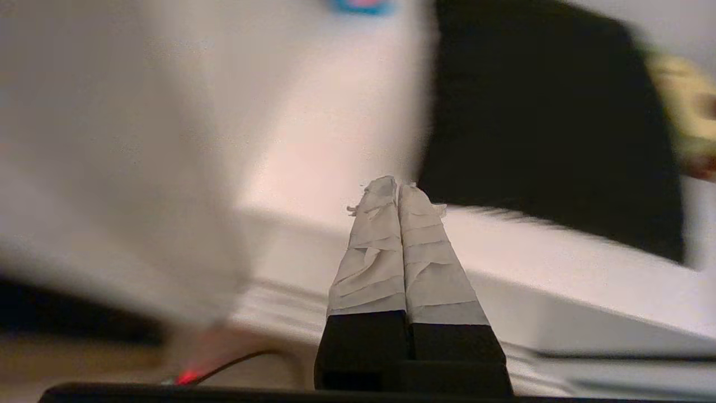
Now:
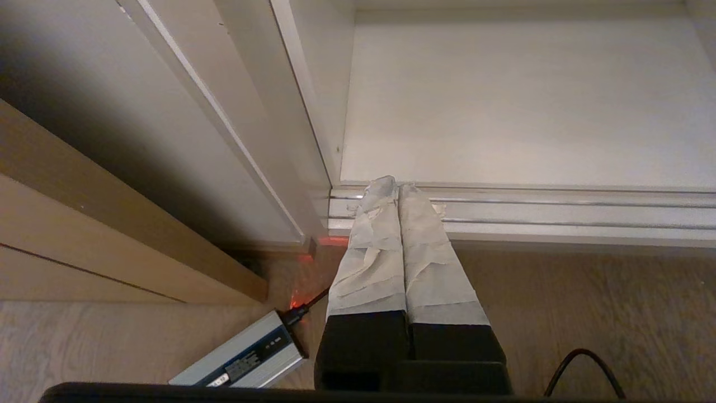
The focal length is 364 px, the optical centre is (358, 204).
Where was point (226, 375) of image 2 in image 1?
out of view
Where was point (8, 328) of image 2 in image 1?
out of view
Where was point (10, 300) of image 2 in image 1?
out of view
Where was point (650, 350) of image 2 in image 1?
out of view
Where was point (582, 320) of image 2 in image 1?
out of view
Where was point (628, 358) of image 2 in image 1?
out of view
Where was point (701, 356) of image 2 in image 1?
out of view
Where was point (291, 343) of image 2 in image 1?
out of view
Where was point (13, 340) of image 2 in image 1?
out of view
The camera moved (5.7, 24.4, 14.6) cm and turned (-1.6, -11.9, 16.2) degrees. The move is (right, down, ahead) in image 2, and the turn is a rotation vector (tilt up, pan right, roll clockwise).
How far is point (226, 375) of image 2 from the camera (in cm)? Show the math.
In image 1: out of view, so can't triangulate
Estimated depth ≈ 60.8 cm
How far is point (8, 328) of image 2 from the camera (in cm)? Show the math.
In image 1: out of view, so can't triangulate
Estimated depth ≈ 71.2 cm
